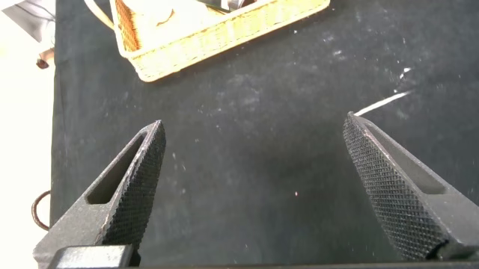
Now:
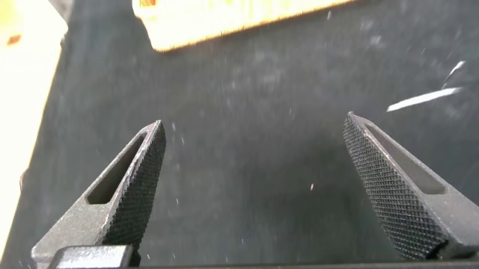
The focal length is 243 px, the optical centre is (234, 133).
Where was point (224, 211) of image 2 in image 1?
[228, 223]
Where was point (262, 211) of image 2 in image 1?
[258, 218]
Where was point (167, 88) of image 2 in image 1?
[161, 118]
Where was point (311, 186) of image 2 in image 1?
[295, 195]
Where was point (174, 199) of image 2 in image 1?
[184, 219]
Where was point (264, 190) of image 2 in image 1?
[258, 201]
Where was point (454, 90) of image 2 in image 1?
[403, 94]
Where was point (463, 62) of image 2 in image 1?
[408, 68]
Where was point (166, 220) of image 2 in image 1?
[180, 237]
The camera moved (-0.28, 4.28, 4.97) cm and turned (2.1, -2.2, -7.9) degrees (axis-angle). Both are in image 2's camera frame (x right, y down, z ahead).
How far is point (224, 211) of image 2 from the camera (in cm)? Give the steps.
Match in image 1: (228, 223)
Lens distortion: small
Corrected for the turn = (228, 223) rotated by (-2.1, 2.2, 7.9) degrees = (224, 232)
Parallax in y = 232 - 211 = 21 px
Pixels from centre = 232 - 133 = 99 px
Depth = (focal length * move down - pixels from centre * move ahead) / parallax = (243 * 4.28 - 99 * 4.97) / 21 = (1040.04 - 492.03) / 21 = 548.01 / 21 = 26.1 cm
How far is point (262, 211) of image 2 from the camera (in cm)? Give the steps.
Match in image 1: (258, 218)
Lens distortion: small
Corrected for the turn = (258, 218) rotated by (-2.1, 2.2, 7.9) degrees = (255, 232)
Parallax in y = 232 - 211 = 21 px
Pixels from centre = 232 - 133 = 99 px
Depth = (focal length * move down - pixels from centre * move ahead) / parallax = (243 * 4.28 - 99 * 4.97) / 21 = (1040.04 - 492.03) / 21 = 548.01 / 21 = 26.1 cm
